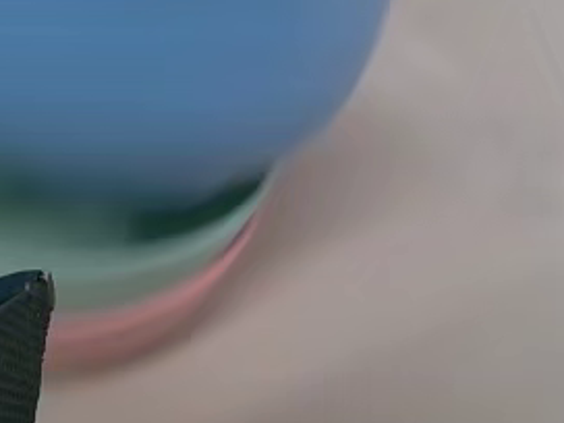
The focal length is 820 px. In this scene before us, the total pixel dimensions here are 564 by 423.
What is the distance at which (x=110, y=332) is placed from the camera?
0.237 metres

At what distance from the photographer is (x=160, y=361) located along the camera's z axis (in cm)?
25.2

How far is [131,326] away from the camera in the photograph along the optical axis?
24.0 centimetres

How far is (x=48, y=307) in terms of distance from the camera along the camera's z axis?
0.102 meters

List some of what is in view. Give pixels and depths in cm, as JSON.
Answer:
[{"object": "pink bowl", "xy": [137, 322], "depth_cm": 24.2}]

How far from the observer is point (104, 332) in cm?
23.5

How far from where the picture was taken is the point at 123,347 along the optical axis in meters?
0.247

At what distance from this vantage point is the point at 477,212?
0.341 metres
